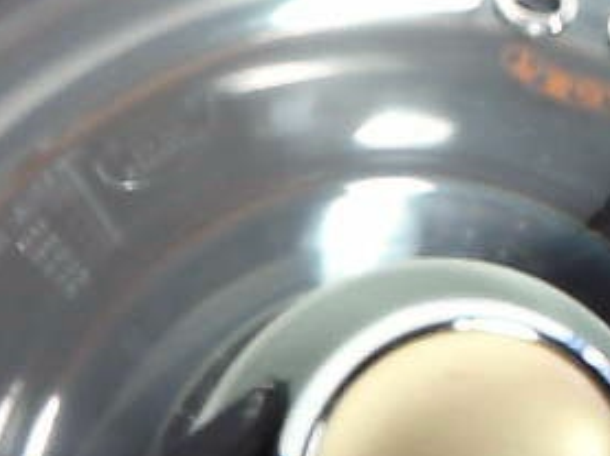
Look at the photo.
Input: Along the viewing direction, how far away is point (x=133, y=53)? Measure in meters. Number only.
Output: 0.178
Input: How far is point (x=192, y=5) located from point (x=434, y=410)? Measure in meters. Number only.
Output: 0.098
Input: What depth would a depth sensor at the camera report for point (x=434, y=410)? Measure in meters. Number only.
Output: 0.107
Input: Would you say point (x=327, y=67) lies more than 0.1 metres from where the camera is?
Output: yes
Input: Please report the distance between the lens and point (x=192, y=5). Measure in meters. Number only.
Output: 0.179
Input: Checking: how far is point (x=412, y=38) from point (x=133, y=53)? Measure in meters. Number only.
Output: 0.049
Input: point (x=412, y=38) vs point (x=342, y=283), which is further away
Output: point (x=412, y=38)
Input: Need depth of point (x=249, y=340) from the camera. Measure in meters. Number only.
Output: 0.182
